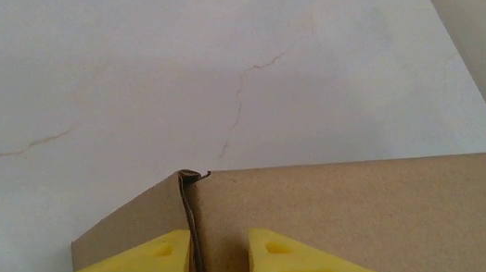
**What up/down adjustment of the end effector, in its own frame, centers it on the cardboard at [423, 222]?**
down by 2.6 centimetres

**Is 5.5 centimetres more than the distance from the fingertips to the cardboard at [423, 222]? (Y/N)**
N

